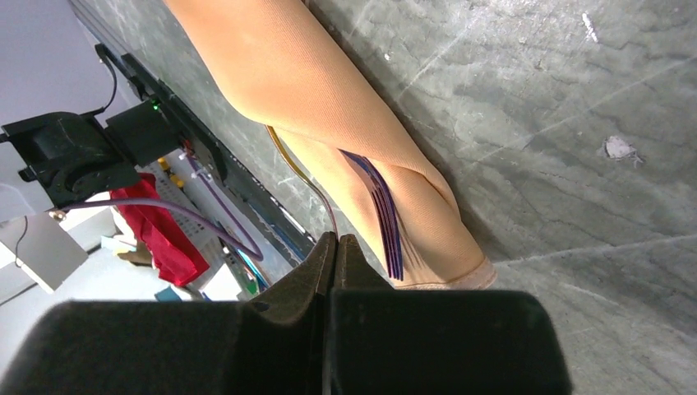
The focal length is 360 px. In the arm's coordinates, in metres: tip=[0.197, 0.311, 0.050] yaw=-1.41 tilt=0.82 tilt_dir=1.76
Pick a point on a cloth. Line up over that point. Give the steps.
Cloth: at (291, 82)
Spot straight below the gripper: (377, 212)
Error right in the image ≈ -0.043 m
Error up in the image ≈ 0.048 m
Image right, in the arm's axes = (cos(yaw), sin(yaw)) = (cos(-1.41), sin(-1.41)) = (0.160, -0.987)
Image up, in the arm's axes = (-sin(yaw), cos(yaw)) = (0.987, 0.160)
Move = error right × image right + error up × image up = -0.043 × (0.160, -0.987) + 0.048 × (0.987, 0.160) = (0.040, 0.050) m
Goal = tip + move = (0.197, 0.311) + (0.040, 0.050) = (0.237, 0.361) m
Distance to move = √(0.040² + 0.050²) = 0.064 m
Already lined up (within 0.02 m)? 0.064 ≥ 0.02, so no
